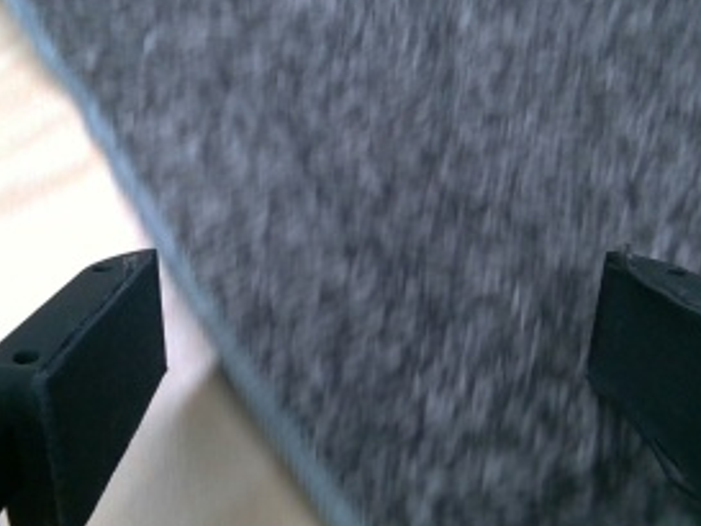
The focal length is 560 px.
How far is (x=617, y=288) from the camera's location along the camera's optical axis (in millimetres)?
86

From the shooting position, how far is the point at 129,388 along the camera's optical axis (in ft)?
0.269

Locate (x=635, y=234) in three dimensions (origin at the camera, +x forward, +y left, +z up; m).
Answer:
(0.110, -0.055, 0.006)

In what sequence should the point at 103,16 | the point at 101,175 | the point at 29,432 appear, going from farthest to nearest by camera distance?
1. the point at 103,16
2. the point at 101,175
3. the point at 29,432

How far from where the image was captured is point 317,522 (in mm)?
100

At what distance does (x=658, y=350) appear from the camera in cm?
7.9

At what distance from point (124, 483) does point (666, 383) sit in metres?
0.093

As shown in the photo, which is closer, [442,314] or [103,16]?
[442,314]

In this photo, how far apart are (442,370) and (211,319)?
48 millimetres

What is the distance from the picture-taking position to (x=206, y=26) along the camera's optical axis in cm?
14.9

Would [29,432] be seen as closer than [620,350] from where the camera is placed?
Yes

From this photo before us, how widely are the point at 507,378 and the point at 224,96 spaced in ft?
0.310

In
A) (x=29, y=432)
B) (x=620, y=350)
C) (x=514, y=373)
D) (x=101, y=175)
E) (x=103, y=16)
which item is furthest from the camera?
(x=103, y=16)

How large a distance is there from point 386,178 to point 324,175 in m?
0.014

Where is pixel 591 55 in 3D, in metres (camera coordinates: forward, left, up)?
(0.138, -0.059, 0.051)

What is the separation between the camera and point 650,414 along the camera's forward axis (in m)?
0.081

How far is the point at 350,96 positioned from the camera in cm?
13.7

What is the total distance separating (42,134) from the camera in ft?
0.450

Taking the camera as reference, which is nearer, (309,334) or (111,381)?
(111,381)

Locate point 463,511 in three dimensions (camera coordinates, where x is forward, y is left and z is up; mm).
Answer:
(100, -20, -44)

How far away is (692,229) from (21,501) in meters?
0.126

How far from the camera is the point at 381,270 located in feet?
0.388

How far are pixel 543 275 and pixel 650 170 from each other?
1.43 inches
